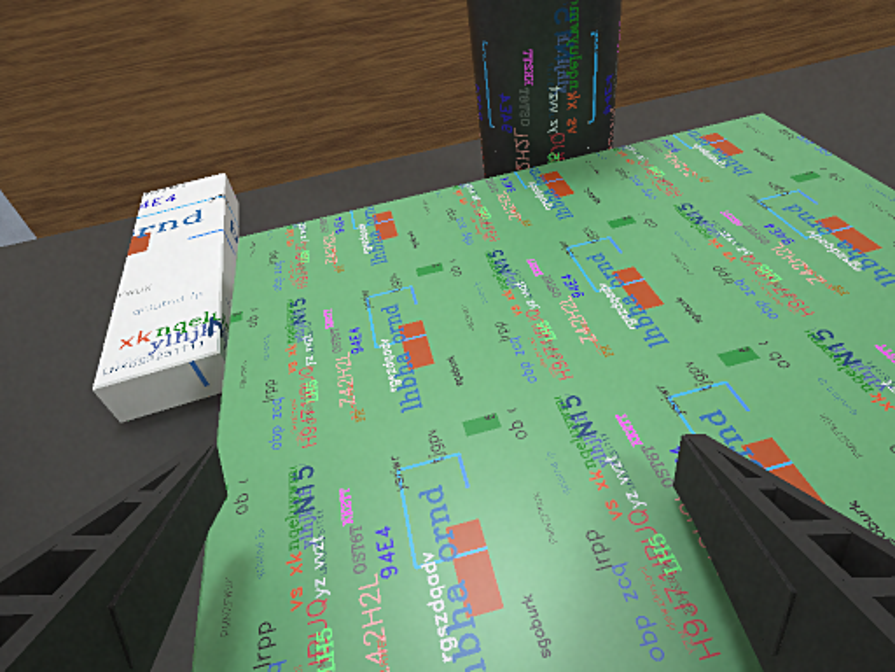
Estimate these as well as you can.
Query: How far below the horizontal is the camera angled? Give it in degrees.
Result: 43 deg
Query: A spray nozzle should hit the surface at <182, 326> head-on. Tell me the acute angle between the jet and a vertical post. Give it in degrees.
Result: 0 deg
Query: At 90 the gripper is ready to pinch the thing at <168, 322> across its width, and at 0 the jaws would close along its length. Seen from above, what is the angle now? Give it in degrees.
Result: 75 deg
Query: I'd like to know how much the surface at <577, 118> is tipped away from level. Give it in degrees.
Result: 90 deg
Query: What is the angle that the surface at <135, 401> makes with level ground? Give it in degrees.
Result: 90 deg
